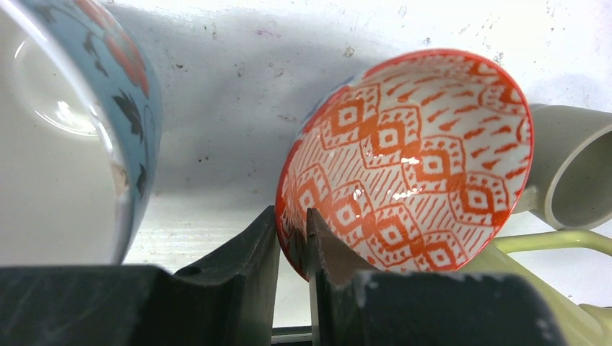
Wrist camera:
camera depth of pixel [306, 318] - 23.3 centimeters
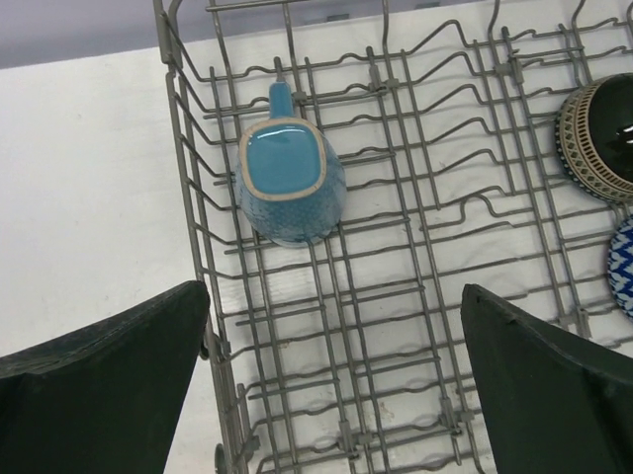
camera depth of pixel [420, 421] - 34.0 centimeters
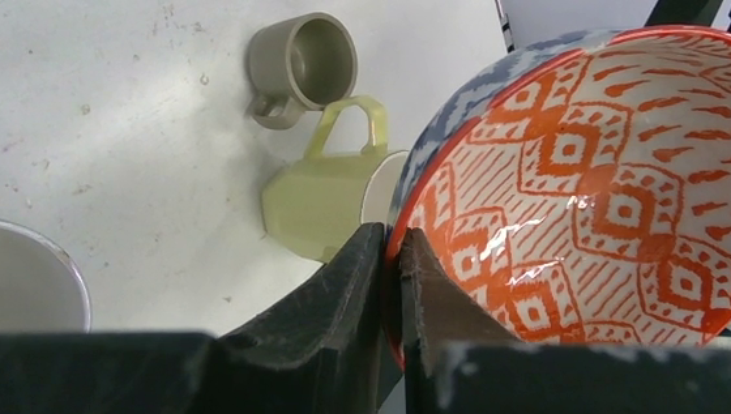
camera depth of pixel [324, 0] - 45.1 centimeters
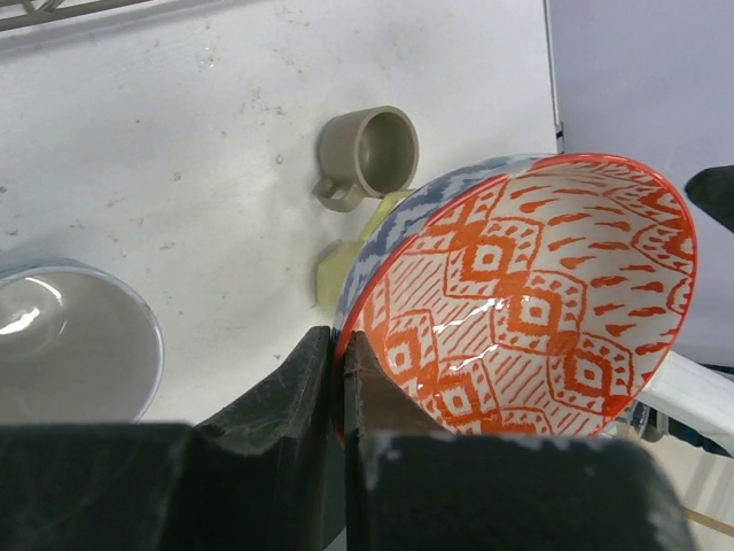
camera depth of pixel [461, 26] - 47.9 centimeters
